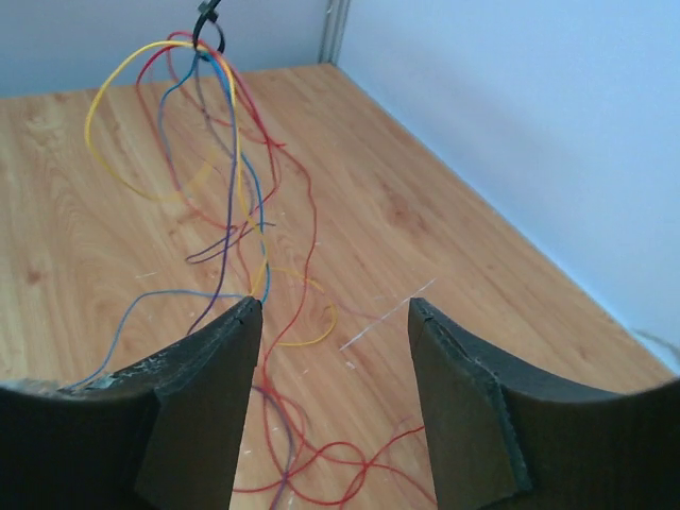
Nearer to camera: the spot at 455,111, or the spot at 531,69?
the spot at 531,69

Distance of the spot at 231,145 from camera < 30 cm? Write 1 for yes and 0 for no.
0

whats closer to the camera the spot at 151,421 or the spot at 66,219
the spot at 151,421

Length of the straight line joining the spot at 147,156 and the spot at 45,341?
28.5 cm

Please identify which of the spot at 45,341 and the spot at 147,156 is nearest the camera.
the spot at 45,341

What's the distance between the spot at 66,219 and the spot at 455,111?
58.3 cm

